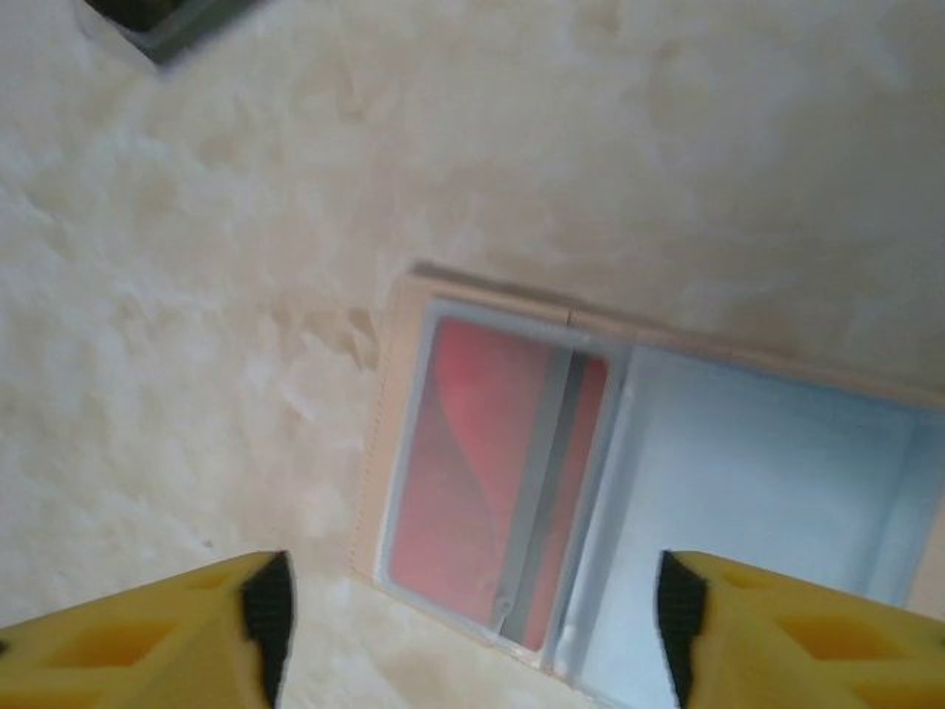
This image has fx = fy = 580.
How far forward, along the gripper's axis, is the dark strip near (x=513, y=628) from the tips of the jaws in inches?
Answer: ~2.0in
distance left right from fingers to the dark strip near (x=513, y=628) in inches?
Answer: right by 0.5in
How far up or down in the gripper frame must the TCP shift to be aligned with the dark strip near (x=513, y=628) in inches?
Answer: down by 2.9in
